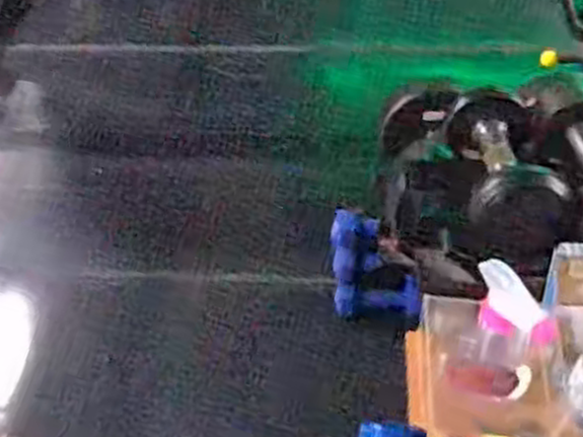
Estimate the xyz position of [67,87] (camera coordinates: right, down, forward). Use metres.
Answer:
(-0.778, -0.454, 2.590)

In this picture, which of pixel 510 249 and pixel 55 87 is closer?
pixel 510 249

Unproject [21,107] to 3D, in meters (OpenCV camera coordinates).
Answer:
(-0.917, -0.375, 2.535)

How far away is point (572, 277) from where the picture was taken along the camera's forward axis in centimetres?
85.4

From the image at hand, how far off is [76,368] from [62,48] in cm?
128.0

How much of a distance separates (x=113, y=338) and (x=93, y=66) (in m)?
1.116

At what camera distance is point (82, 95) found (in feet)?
8.492

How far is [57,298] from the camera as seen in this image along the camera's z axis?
6.313 feet

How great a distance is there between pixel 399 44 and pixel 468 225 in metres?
2.038

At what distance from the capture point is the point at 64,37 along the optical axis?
8.584 ft

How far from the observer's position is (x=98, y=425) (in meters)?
1.722

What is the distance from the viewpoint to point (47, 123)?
8.381ft

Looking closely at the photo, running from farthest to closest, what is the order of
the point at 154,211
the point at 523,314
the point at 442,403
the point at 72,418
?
1. the point at 154,211
2. the point at 72,418
3. the point at 442,403
4. the point at 523,314

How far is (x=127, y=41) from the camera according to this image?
2.580 m

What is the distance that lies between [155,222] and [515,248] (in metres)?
1.231

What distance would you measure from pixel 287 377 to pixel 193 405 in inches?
8.47

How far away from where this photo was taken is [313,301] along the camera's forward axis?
1835 mm

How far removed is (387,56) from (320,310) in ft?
4.115

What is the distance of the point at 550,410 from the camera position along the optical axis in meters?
0.851

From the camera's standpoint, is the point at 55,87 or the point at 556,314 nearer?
the point at 556,314

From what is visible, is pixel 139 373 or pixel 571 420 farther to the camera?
pixel 139 373

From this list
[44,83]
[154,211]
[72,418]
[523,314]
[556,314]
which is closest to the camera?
[523,314]

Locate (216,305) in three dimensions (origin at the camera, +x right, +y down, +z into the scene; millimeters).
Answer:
(-180, 196, 1856)
